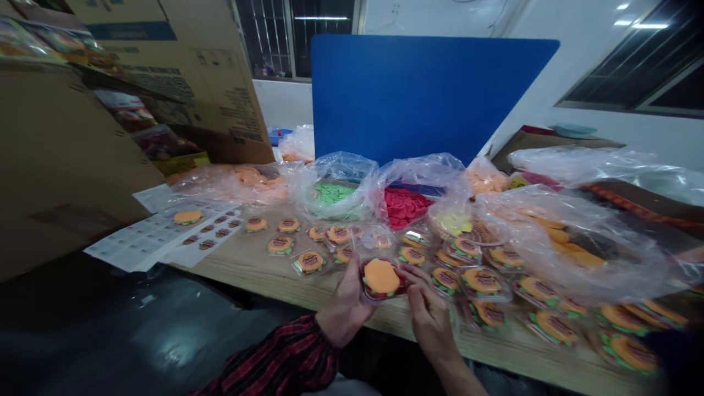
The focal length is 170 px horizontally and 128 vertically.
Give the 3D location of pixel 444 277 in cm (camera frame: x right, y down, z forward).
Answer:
(23.1, 24.2, 39.4)

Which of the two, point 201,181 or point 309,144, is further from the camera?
point 309,144

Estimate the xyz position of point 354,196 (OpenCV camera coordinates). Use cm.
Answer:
(3.1, -0.6, 51.8)

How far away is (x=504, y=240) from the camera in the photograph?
467mm

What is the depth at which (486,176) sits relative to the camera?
29.41 inches

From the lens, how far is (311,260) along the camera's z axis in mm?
398

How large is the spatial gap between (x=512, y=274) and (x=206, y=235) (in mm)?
803

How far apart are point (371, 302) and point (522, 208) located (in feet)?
2.312

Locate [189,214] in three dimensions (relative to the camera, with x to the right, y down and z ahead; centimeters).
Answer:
(-43.2, 6.2, 47.9)

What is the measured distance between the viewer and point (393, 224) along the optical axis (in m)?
0.569

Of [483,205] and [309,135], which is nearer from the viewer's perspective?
[483,205]

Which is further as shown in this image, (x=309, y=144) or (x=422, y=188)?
(x=309, y=144)

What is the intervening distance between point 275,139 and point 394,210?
31.38 inches

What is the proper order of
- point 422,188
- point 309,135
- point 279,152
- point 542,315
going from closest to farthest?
point 542,315 < point 422,188 < point 309,135 < point 279,152

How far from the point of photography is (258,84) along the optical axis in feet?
6.661

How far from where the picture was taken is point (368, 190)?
1.745 ft

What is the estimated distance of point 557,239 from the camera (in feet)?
1.797

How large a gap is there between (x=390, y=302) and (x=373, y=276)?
0.176m

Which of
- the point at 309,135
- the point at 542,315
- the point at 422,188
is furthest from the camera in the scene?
the point at 309,135

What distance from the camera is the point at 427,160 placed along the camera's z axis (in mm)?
440

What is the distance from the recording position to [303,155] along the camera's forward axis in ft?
2.773

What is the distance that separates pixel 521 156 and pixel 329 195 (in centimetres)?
85.6

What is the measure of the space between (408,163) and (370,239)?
285mm
